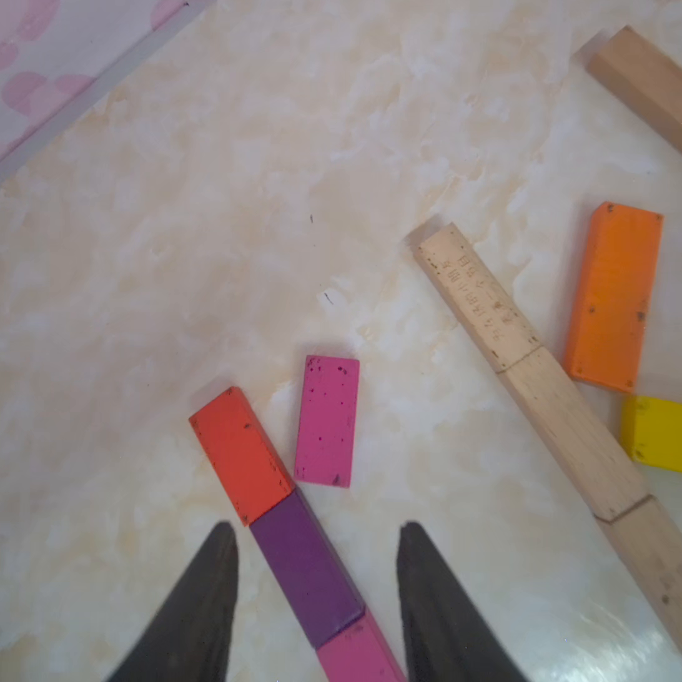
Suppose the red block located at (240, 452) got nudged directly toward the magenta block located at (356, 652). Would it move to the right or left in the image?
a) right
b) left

a) right

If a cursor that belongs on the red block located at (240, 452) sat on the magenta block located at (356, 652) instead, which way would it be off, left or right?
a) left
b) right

b) right

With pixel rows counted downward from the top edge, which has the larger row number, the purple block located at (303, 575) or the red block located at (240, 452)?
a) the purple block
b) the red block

a) the purple block

